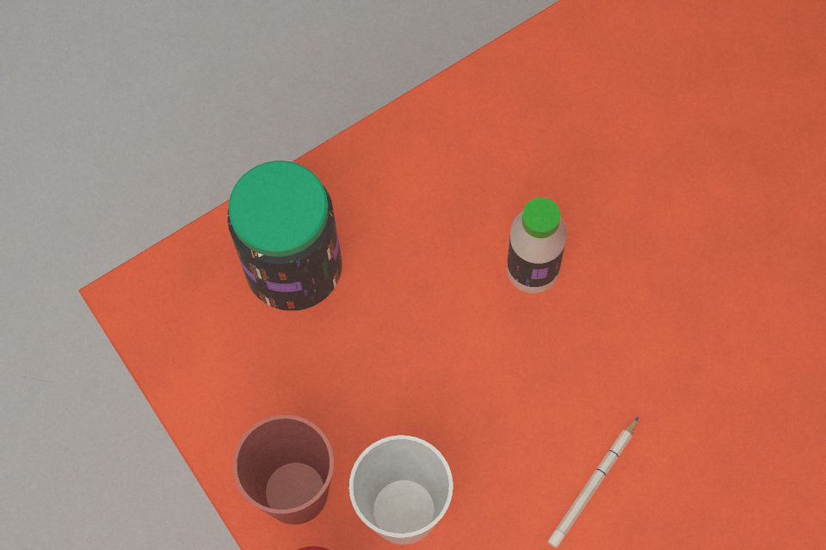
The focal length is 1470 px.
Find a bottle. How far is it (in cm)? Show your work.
Position in the image: (536, 246)
Edge pixels: (509, 240), (564, 249)
Apparent size = √((564 - 509)² + (249 - 240)²) = 56 px
Physical size ≈ 4.5 cm
Depth = focal length · physical size / apparent size = 1470 · 4.5 / 56 = 118.1 cm
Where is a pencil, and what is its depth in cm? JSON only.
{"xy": [592, 485], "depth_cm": 120.2}
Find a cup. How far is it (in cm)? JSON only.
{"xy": [285, 467], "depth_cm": 121.7}
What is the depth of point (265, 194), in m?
1.160
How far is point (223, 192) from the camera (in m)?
1.980
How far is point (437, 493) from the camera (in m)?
1.178
